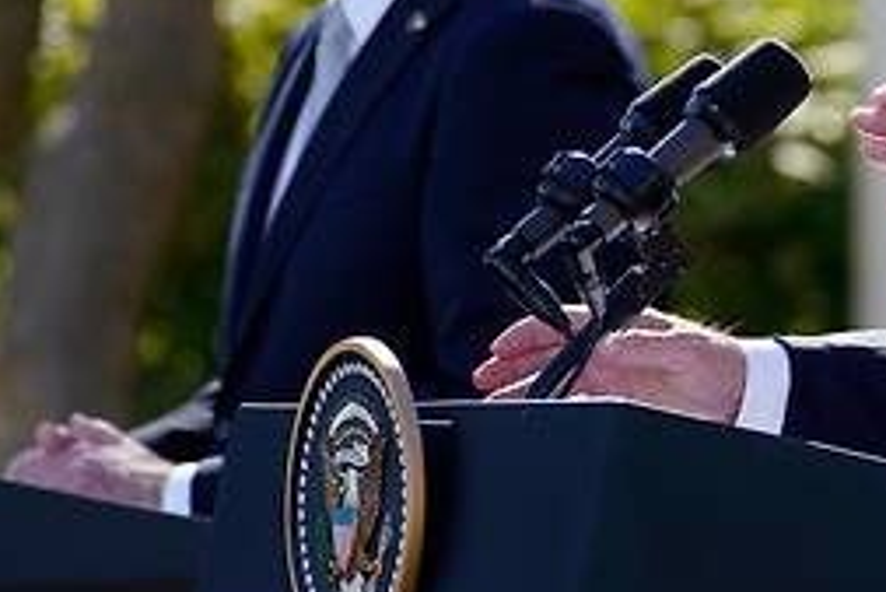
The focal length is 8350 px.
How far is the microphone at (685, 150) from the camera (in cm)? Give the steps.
Edges: (569, 236), (796, 51)
True size parallel to the image plane: about 24.9 cm
Size in pixels = sqrt((796 - 569)^2 + (236 - 51)^2) = 293 px
Distance from the camera = focal length * true size / size in pixels = 8350 * 24.9 / 293 = 709.6 cm
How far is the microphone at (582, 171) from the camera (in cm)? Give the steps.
Edges: (710, 53), (495, 273)
True size parallel to the image plane: about 26.2 cm
Size in pixels = sqrt((710 - 495)^2 + (273 - 53)^2) = 308 px
Distance from the camera = focal length * true size / size in pixels = 8350 * 26.2 / 308 = 710.3 cm
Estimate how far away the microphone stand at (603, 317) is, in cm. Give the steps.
Edges: (527, 388), (680, 242)
True size parallel to the image plane: about 18.0 cm
Size in pixels = sqrt((680 - 527)^2 + (388 - 242)^2) = 211 px
Distance from the camera = focal length * true size / size in pixels = 8350 * 18.0 / 211 = 712.3 cm
